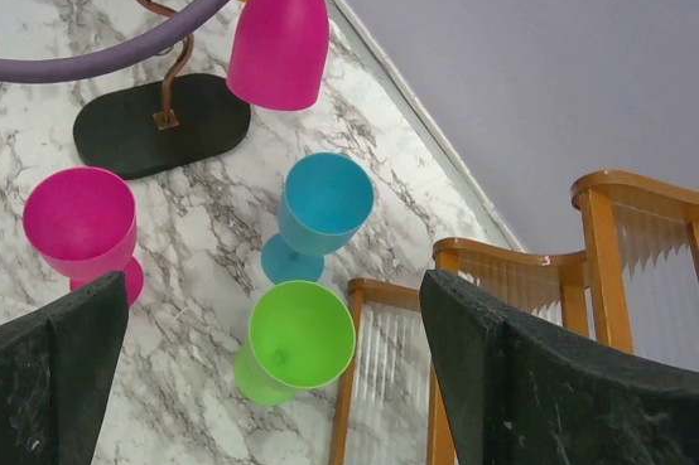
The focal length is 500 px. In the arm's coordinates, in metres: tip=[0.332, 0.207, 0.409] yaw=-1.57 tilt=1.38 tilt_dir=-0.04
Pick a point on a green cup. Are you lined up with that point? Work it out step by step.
Green cup: pixel (302, 338)
Going straight down, the gripper lands at: (205, 421)
Gap right in the picture ≈ 0.078 m
Gap up in the picture ≈ 0.063 m
Picture right, in the arm's axes = (cos(yaw), sin(yaw)) = (cos(-1.57), sin(-1.57)) = (0.001, -1.000)
Picture up, in the arm's axes = (-sin(yaw), cos(yaw)) = (1.000, 0.001)
Move = gap right × picture right + gap up × picture up = 0.078 × (0.001, -1.000) + 0.063 × (1.000, 0.001) = (0.063, -0.078) m
Target = tip + move = (0.332, 0.207) + (0.063, -0.078) = (0.395, 0.129) m
Distance to move = √(0.063² + (-0.078)²) = 0.100 m
Lined up (within 0.02 m)? 0.100 ≥ 0.02, so no
